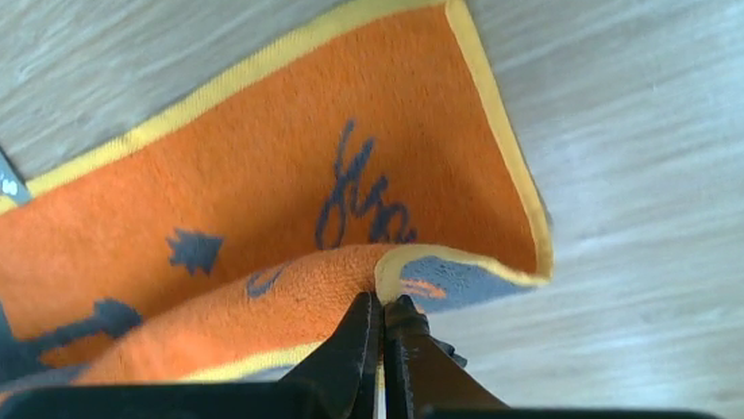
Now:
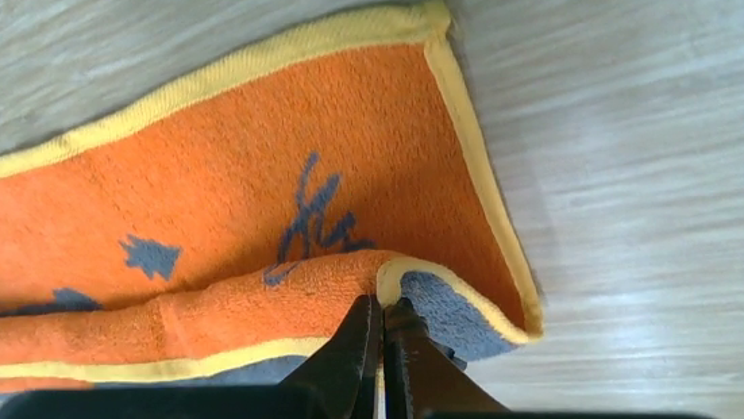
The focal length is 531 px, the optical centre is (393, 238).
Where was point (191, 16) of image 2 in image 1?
[231, 11]
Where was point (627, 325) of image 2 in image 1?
[618, 267]
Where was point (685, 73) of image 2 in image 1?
[633, 17]
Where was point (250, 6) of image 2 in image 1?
out of view
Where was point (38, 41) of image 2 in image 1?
[98, 47]
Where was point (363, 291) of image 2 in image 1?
moved
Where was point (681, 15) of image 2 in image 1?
out of view
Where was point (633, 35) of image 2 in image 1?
out of view
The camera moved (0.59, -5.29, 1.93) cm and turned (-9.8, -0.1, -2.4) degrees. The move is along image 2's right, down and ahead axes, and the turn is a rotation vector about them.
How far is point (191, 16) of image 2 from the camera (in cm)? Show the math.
Match in image 1: (231, 11)
Lens distortion: small
Corrected for the turn = (231, 11) rotated by (9.8, 0.1, 2.4) degrees = (229, -114)
Shift in y = -114 − 16 = -130 px
Pixels from centre = -114 − 238 = -352 px
Depth = (focal length × move down − pixels from centre × move ahead) ÷ shift = (531 × (-5.29) − (-352) × 1.93) ÷ (-130) = (-2808.99 − (-679.36)) ÷ (-130) = -2129.63 ÷ (-130) = 16.4 cm
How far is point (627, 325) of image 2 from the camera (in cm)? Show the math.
Match in image 1: (618, 267)
Lens distortion: small
Corrected for the turn = (618, 267) rotated by (9.8, 0.1, 2.4) degrees = (620, 185)
Shift in y = 185 − 325 = -140 px
Pixels from centre = 185 − 238 = -53 px
Depth = (focal length × move down − pixels from centre × move ahead) ÷ shift = (531 × (-5.29) − (-53) × 1.93) ÷ (-140) = (-2808.99 − (-102.29)) ÷ (-140) = -2706.7 ÷ (-140) = 19.3 cm
